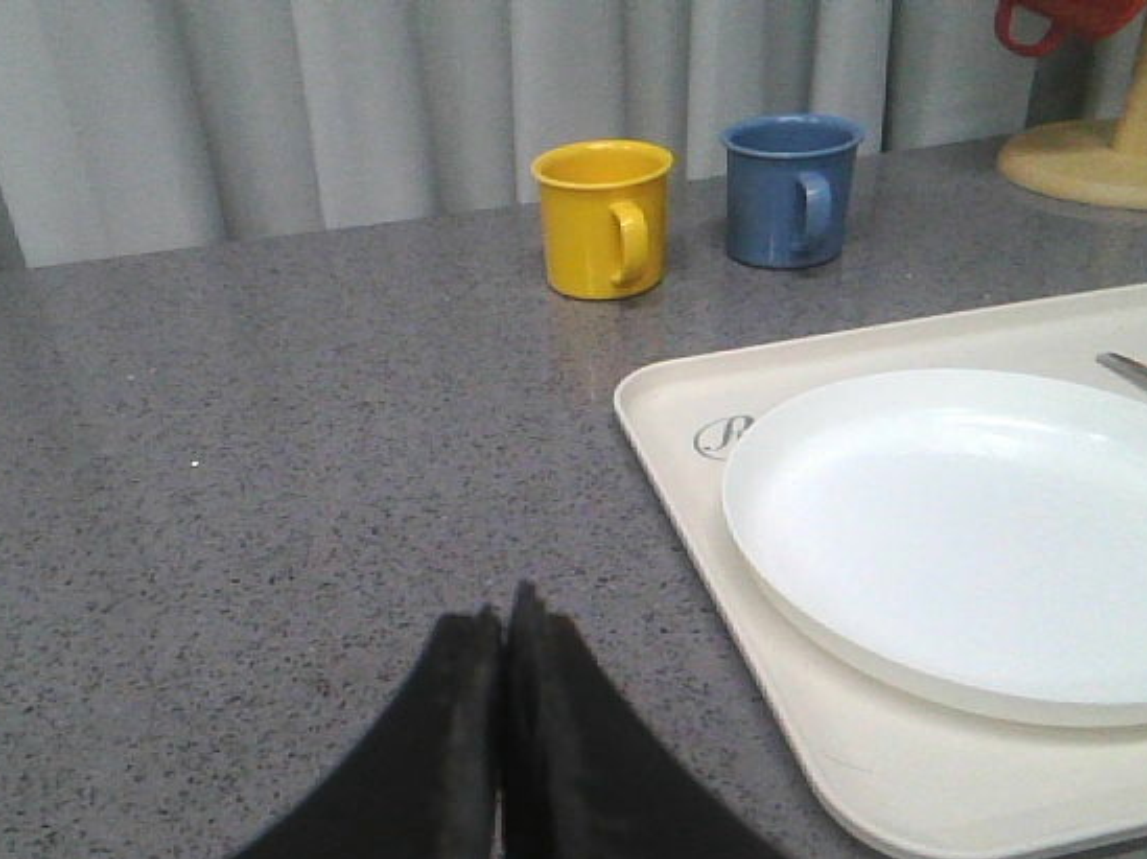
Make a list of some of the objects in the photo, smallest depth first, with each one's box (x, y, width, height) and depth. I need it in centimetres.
1. yellow mug: [533, 138, 142, 161], 53.4 cm
2. blue mug: [721, 113, 144, 155], 55.3 cm

